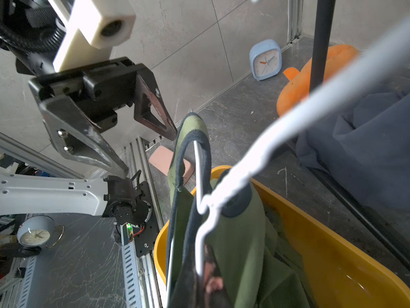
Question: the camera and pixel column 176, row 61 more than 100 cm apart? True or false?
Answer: false

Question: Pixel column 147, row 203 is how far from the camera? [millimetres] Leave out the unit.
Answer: 492

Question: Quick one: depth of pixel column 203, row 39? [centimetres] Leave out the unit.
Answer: 56.5

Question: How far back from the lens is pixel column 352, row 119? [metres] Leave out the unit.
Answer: 0.302

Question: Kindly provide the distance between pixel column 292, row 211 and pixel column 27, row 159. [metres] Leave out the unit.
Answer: 0.776

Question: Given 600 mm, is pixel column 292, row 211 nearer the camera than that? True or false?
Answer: true

